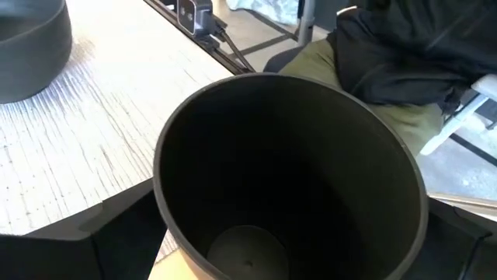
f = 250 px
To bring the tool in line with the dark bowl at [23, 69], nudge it left.
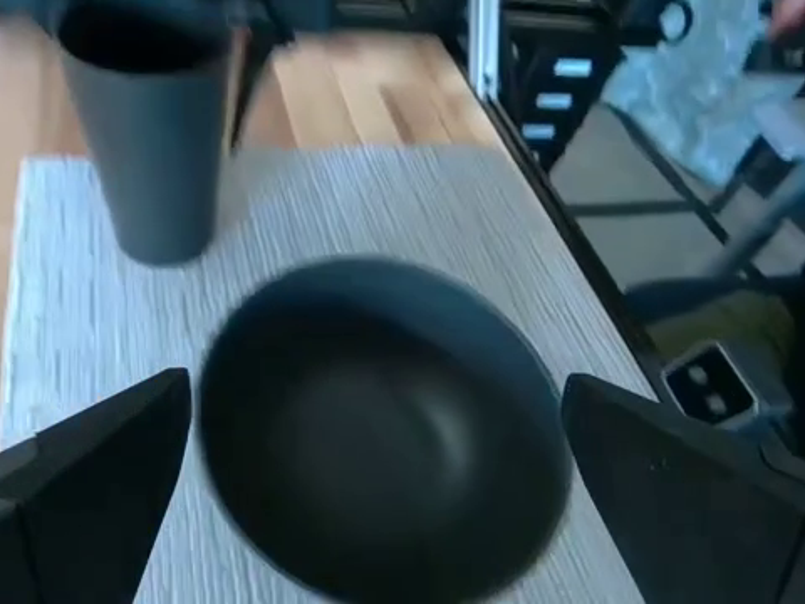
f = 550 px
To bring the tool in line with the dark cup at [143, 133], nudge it left.
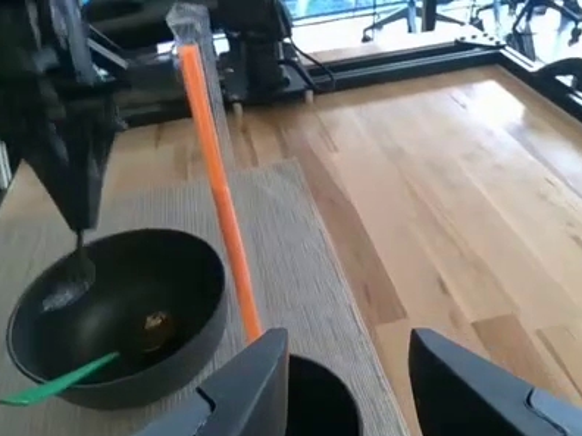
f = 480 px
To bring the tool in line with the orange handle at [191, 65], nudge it left.
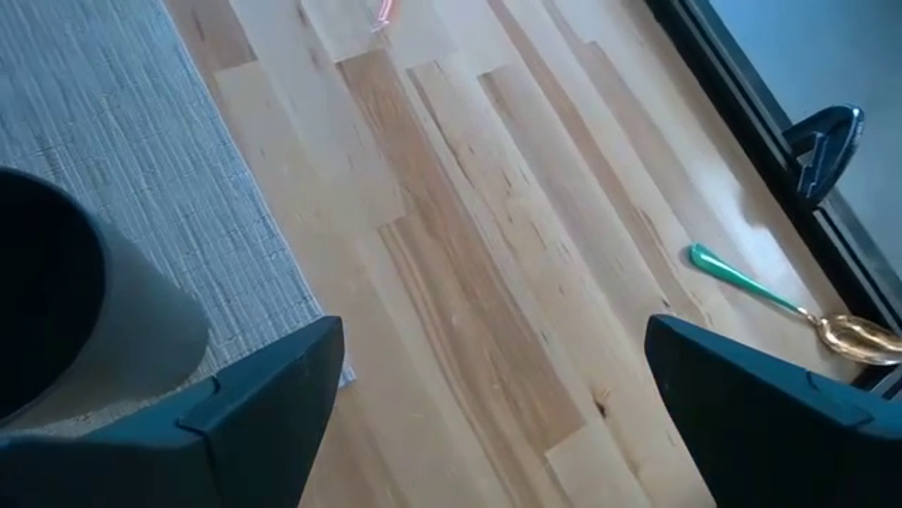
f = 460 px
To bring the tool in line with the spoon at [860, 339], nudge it right.
